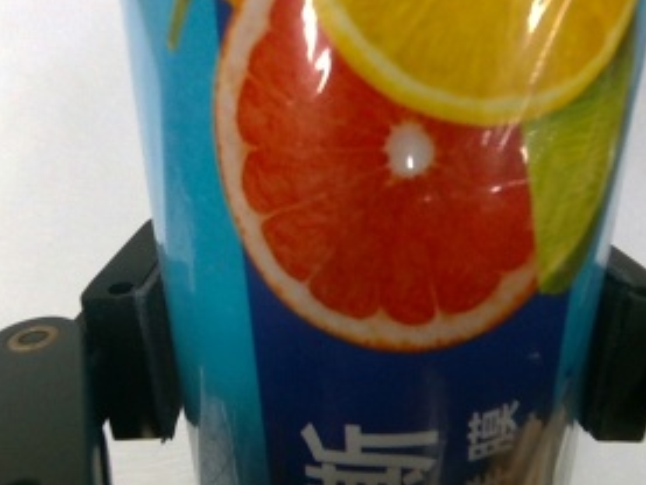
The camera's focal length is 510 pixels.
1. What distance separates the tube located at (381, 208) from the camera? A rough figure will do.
Roughly 56 millimetres from the viewpoint.
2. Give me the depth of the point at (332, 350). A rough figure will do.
About 61 millimetres from the camera.
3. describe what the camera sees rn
A close-up of a shiny blue package with citrus slices printed on it, held between two black gripper jaws against a white background.
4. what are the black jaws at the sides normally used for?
They're used to grip and hold objects.
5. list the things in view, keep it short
Blue printed package, black gripper jaws, white background
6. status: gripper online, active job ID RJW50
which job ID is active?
The active job ID is RJW50.
